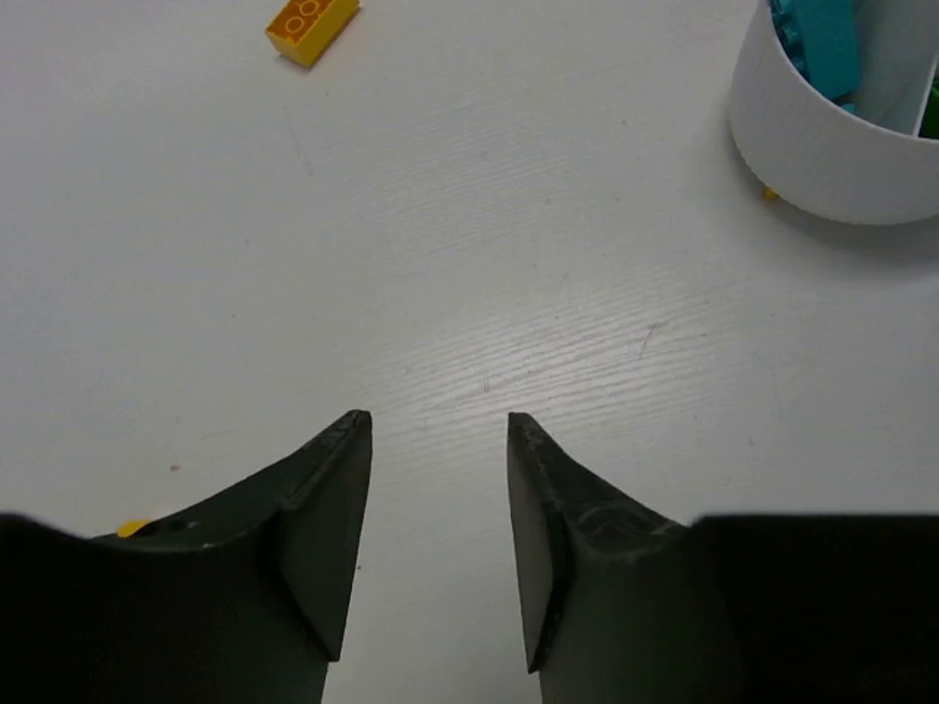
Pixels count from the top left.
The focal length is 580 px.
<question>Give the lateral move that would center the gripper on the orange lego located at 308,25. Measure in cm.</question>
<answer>Left: 10.4 cm</answer>
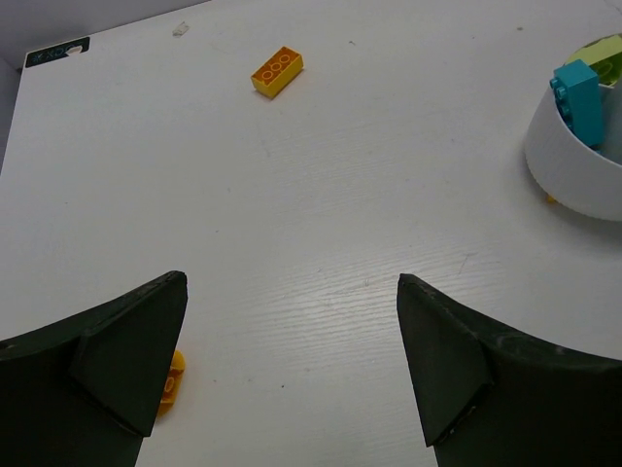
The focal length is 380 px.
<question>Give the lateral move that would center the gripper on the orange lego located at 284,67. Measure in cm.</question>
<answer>Left: 2.2 cm</answer>
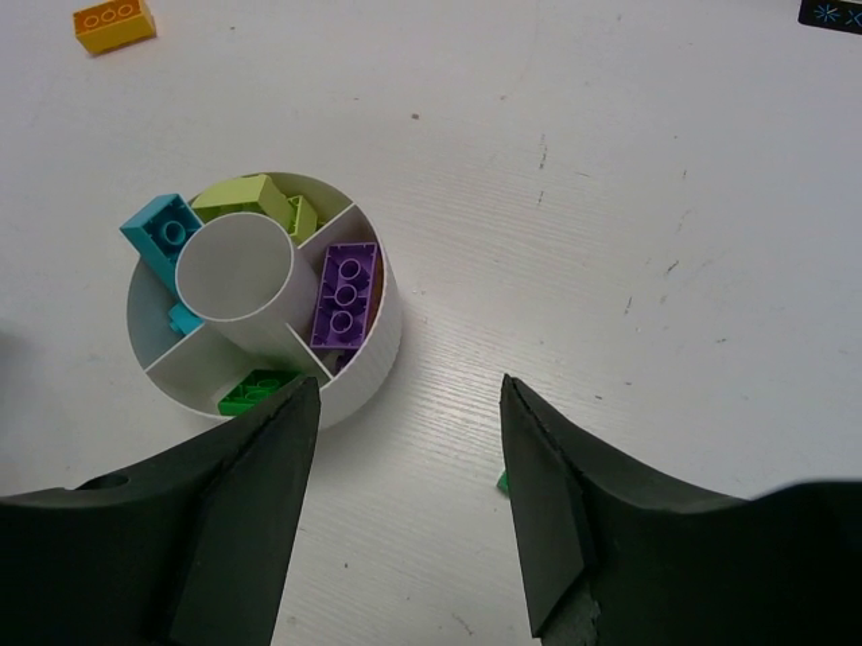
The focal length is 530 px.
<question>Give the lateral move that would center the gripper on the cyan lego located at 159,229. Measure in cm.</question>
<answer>Left: 14.3 cm</answer>
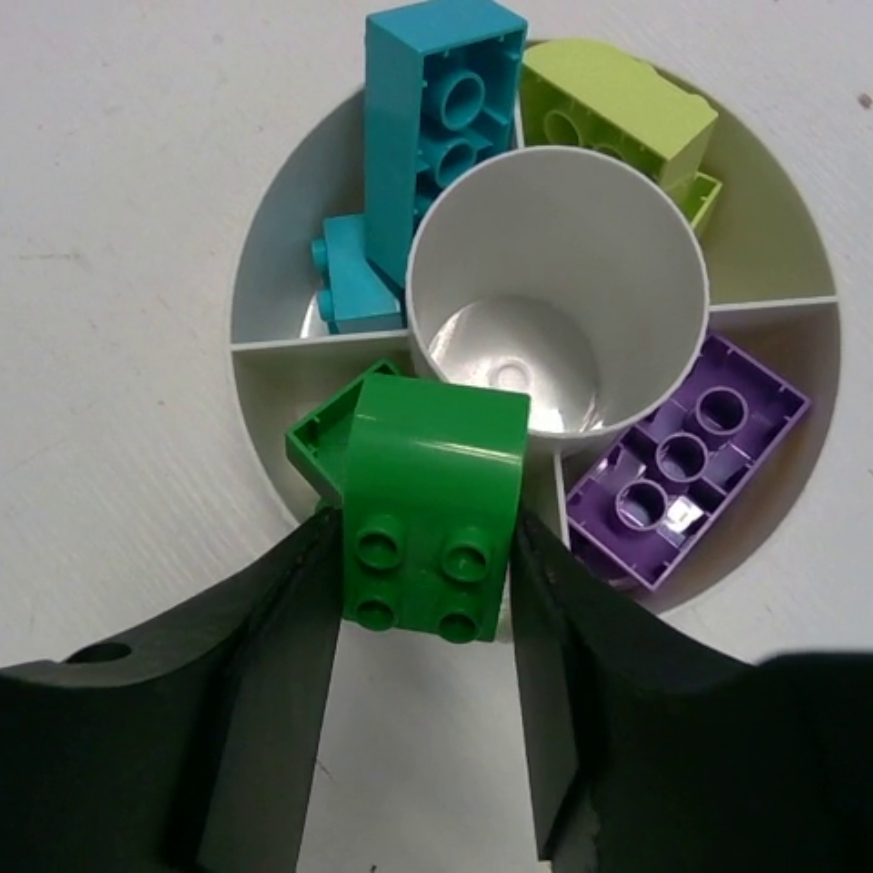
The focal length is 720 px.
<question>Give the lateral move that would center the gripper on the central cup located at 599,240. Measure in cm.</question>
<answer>Right: 3.9 cm</answer>
